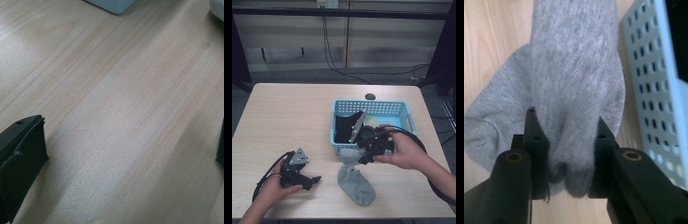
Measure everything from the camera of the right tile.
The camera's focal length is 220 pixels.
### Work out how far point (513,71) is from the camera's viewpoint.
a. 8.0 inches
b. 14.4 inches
a

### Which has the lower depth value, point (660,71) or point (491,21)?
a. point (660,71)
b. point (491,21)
a

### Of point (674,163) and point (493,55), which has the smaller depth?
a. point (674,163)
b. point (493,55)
a

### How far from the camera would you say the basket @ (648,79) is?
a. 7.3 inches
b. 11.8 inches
a

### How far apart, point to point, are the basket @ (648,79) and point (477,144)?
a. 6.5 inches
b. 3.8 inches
a

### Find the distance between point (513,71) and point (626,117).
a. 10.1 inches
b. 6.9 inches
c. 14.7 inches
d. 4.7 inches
d

